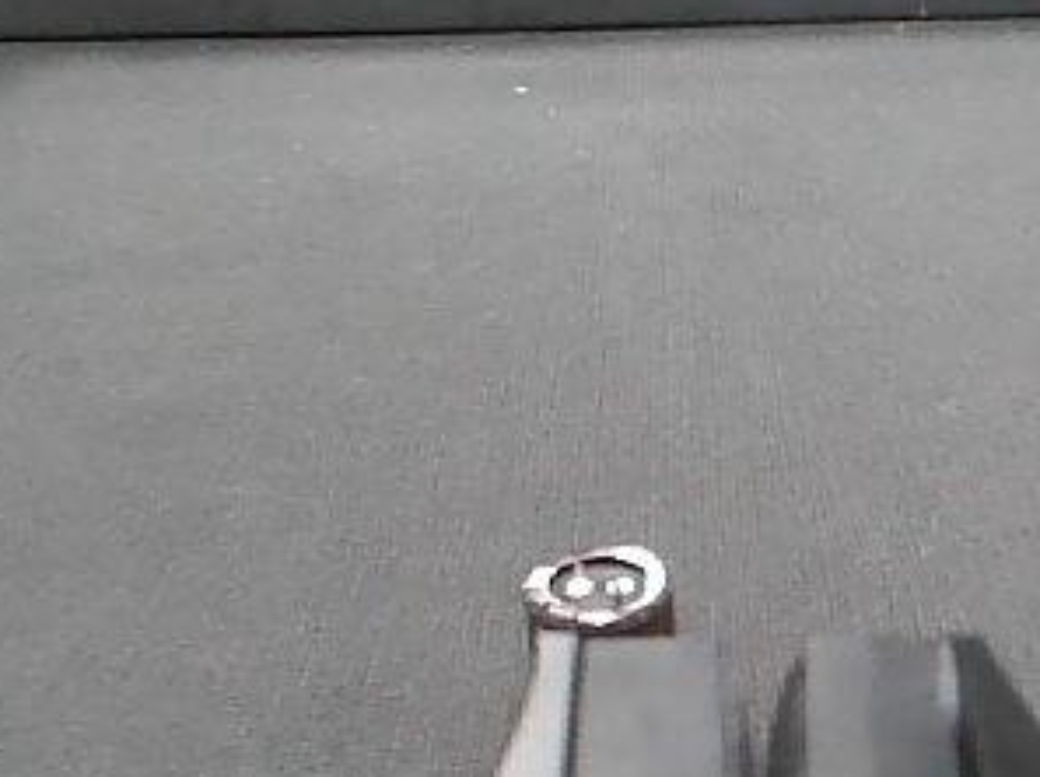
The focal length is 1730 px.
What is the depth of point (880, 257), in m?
0.652
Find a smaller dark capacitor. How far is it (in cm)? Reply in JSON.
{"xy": [593, 593], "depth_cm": 39.2}
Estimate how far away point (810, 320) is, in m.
0.600
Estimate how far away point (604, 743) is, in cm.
10.0
